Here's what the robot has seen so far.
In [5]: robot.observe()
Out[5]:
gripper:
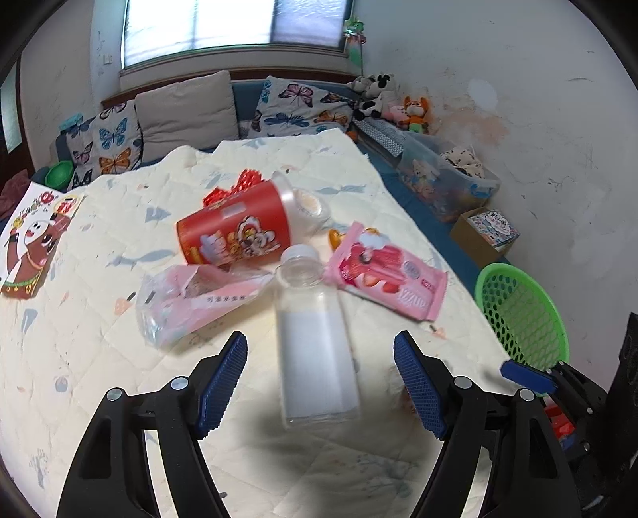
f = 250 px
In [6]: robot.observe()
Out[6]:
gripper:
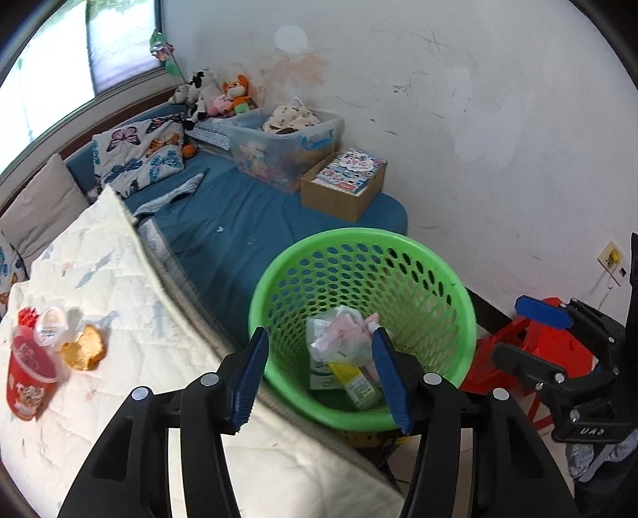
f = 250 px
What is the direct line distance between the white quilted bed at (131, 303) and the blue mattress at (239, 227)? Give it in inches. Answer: Somewhere around 22.1 inches.
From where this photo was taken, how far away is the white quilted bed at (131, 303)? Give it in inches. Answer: Depth: 9.0 inches.
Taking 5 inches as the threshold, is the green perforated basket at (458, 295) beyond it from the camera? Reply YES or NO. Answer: YES.
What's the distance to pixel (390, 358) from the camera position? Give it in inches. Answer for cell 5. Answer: Its depth is about 8.3 inches.
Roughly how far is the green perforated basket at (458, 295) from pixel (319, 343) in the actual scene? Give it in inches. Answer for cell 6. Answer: The distance is about 8.3 inches.
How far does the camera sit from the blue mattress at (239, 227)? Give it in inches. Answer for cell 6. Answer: 29.9 inches or so.
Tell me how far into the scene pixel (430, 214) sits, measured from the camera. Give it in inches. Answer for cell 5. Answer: Estimated at 36.9 inches.
